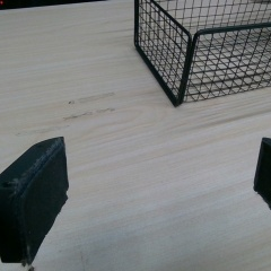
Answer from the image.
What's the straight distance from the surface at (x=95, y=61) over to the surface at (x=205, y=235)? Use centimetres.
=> 25.7 centimetres.
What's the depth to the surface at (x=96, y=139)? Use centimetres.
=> 23.2 centimetres.
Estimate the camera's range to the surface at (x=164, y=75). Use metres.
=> 0.304 metres.
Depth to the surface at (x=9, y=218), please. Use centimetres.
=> 6.5 centimetres.
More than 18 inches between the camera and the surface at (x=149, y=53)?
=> No.
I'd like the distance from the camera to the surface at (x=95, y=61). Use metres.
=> 0.333 metres.
